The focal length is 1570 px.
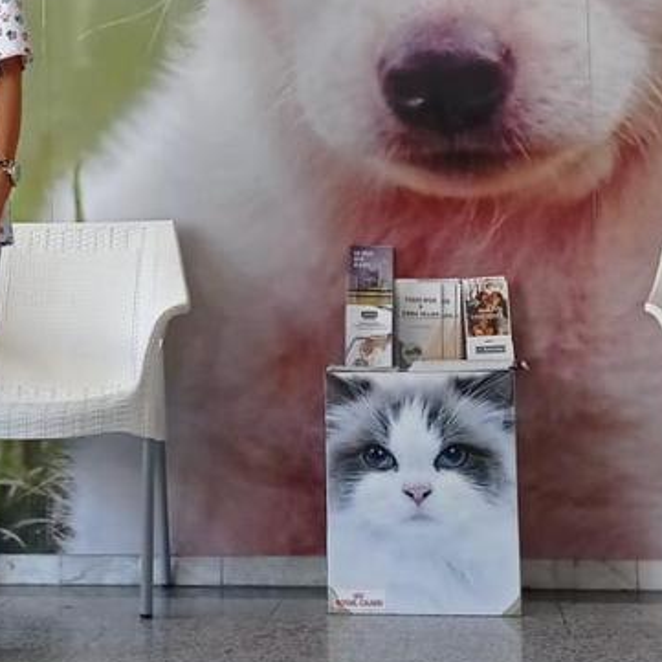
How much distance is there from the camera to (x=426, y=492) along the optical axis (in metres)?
3.24

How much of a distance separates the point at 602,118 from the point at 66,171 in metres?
1.26

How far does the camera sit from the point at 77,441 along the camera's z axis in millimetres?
3674

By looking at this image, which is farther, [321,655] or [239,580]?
[239,580]

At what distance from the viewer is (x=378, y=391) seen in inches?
128

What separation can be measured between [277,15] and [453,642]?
1.52 metres

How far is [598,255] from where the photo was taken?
142 inches

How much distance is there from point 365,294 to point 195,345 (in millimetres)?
433

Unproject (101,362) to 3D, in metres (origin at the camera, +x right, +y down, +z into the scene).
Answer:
(-0.52, 0.07, 3.55)

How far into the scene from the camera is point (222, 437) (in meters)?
3.67

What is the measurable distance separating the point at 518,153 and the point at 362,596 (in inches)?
41.4

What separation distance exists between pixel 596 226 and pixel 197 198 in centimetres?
93

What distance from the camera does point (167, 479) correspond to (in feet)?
12.1

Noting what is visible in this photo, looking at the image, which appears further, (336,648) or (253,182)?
(253,182)

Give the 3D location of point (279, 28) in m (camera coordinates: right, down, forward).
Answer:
(-0.12, -0.71, 3.62)

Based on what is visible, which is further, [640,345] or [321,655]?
[640,345]

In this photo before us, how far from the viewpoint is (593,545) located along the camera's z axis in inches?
142

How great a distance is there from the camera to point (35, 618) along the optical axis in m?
3.15

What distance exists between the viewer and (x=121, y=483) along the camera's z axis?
367 cm

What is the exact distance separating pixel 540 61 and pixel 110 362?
3.88 ft

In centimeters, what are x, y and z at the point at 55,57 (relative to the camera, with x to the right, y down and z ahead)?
(-66, -66, 370)
